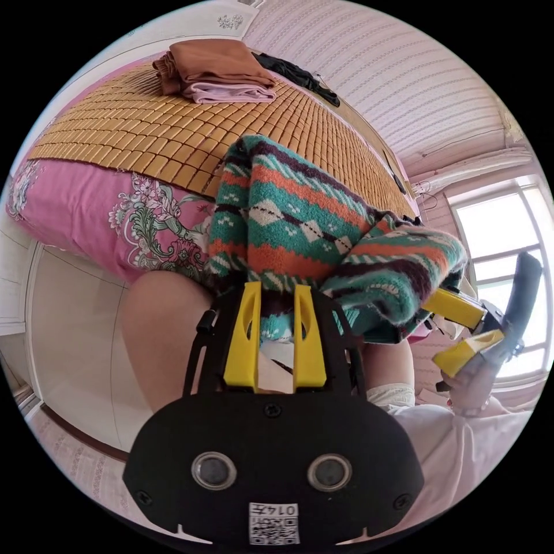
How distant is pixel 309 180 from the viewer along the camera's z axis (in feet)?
0.574

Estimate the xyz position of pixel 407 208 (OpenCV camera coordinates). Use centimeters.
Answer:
(78.2, -45.3, 74.3)

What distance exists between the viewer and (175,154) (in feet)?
0.485

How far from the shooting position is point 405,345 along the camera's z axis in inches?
14.16

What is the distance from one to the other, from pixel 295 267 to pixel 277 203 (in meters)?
0.069

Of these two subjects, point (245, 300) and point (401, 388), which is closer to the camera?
point (245, 300)

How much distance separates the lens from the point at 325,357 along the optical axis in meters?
0.070

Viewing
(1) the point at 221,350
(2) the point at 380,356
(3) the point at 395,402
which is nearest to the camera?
(1) the point at 221,350

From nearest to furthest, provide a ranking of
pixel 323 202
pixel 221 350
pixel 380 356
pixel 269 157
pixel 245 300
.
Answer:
pixel 221 350 < pixel 245 300 < pixel 269 157 < pixel 323 202 < pixel 380 356

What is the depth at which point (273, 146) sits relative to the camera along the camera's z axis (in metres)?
0.150

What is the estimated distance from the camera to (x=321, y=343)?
77 millimetres

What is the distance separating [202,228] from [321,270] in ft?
0.495

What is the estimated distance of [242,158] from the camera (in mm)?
170

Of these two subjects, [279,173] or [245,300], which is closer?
[245,300]

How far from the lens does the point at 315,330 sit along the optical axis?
0.274 feet

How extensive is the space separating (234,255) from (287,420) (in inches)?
5.97

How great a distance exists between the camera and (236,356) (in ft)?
0.228

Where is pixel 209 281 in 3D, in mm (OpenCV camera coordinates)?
(-81, -2, 179)

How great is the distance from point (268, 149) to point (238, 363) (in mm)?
202

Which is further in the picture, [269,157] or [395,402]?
[395,402]

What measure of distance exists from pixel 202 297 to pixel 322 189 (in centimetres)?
19.5

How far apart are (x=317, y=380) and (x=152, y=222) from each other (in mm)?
208

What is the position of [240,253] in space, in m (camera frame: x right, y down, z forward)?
(-0.041, -0.032, 0.168)
